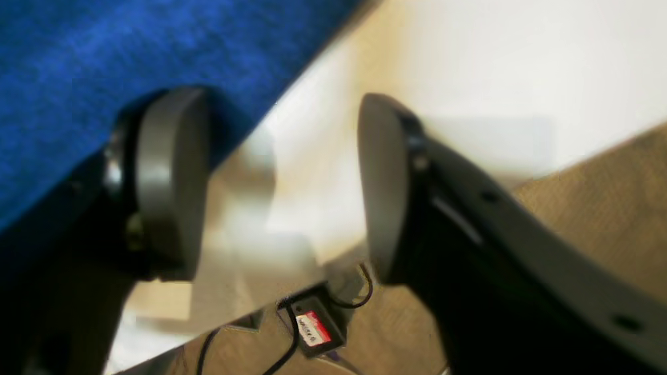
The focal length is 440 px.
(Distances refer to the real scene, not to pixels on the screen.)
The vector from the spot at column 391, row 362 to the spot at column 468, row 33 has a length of 103 centimeters.
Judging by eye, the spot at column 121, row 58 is 11 centimeters from the camera.
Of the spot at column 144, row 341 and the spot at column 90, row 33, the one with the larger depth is the spot at column 144, row 341.
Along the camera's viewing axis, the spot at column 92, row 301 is 7 centimeters out.
